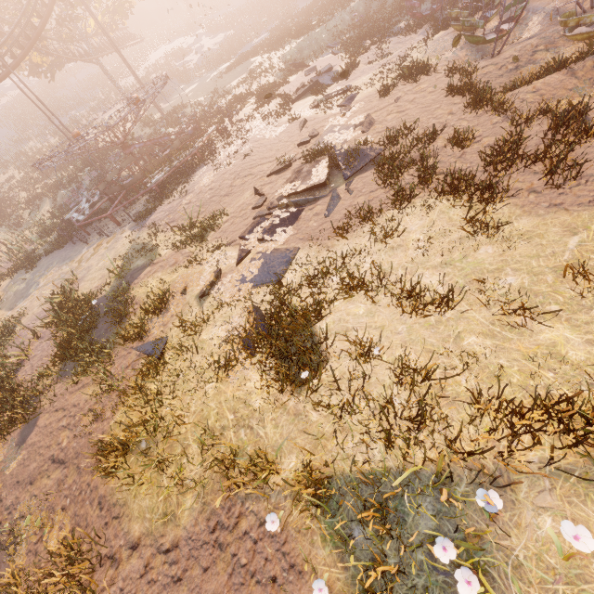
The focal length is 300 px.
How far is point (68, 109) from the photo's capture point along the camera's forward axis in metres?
46.8

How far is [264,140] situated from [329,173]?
7.01 metres

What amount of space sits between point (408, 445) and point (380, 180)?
25.4 feet

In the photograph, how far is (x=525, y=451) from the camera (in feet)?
11.7

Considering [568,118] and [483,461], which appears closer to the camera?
[483,461]

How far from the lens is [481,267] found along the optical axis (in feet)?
19.2

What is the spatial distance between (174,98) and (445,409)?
149 ft

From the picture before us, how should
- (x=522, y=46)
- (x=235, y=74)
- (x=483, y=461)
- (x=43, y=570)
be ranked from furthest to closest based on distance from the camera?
(x=235, y=74) > (x=522, y=46) > (x=43, y=570) > (x=483, y=461)

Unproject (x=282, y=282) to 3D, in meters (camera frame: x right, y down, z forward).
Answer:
(-0.39, -0.39, 8.06)

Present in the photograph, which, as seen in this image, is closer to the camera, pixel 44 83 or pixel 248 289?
pixel 248 289

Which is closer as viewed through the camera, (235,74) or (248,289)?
(248,289)

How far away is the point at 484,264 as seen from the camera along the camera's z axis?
5.85 metres

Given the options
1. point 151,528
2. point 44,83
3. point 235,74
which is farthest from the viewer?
point 44,83

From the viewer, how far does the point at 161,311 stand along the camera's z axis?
30.6ft

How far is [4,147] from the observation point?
42.9m

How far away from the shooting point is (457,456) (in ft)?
12.0

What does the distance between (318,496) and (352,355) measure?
2264 mm

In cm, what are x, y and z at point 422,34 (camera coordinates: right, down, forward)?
(681, -1421, 1609)

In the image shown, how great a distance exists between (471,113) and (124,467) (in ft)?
43.2

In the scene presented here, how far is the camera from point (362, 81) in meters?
15.3

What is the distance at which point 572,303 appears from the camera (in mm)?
4773

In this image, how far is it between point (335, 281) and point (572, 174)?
5.45m

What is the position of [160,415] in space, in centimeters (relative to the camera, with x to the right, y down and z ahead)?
(-288, 249, 626)
